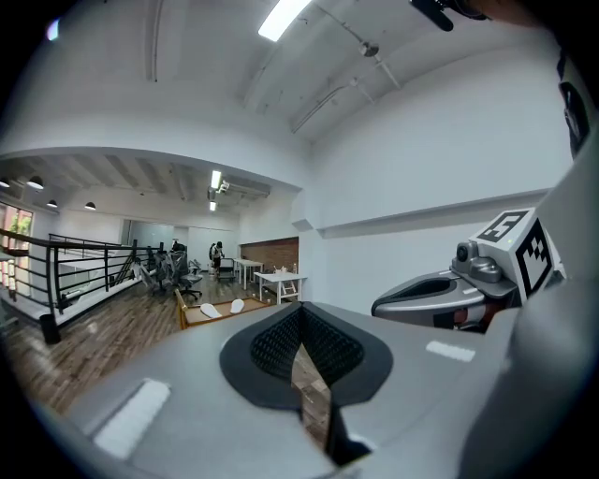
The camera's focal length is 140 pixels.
How much distance separates the camera from the spot at pixel 346,212? Tell me briefly.
Answer:
Estimated at 1.70 m.
Along the viewing direction, how far away is the spot at pixel 342,123? Answer in a sentence.
Answer:
The camera is 1.80 m from the spot at pixel 342,123.
Which lies at a shorter distance from the camera: the spot at pixel 335,116 or the spot at pixel 372,283? Tell me briefly.
Answer:
Going with the spot at pixel 372,283.
